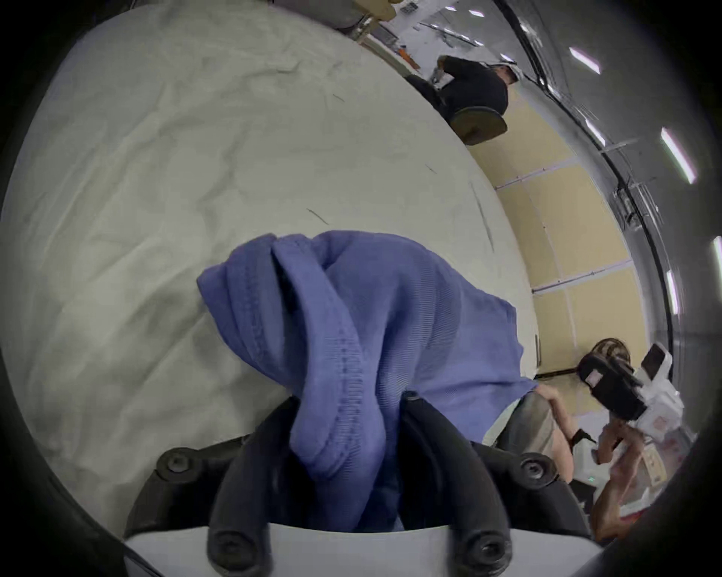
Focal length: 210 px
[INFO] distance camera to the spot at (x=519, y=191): 139.8 cm.
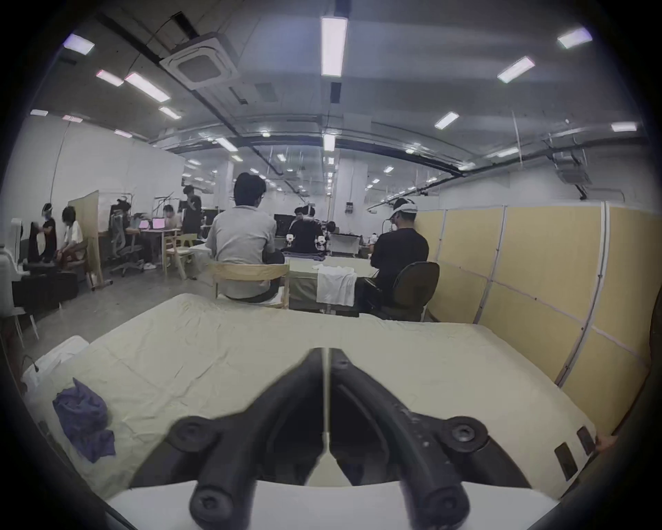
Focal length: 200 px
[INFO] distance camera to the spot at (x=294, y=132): 543.2 cm.
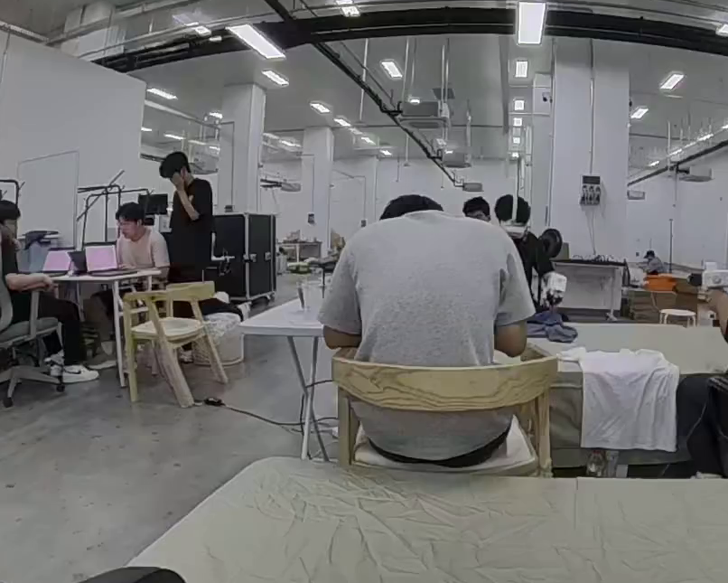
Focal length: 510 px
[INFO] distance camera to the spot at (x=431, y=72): 776.5 cm.
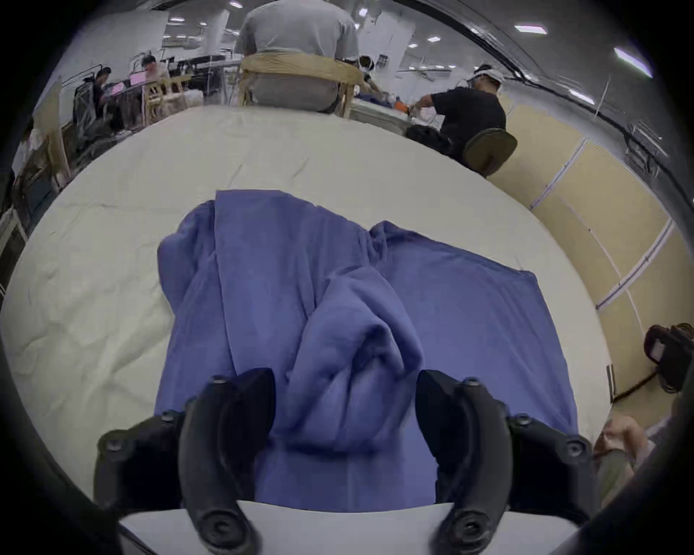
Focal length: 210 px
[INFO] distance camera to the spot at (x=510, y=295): 23.8 cm.
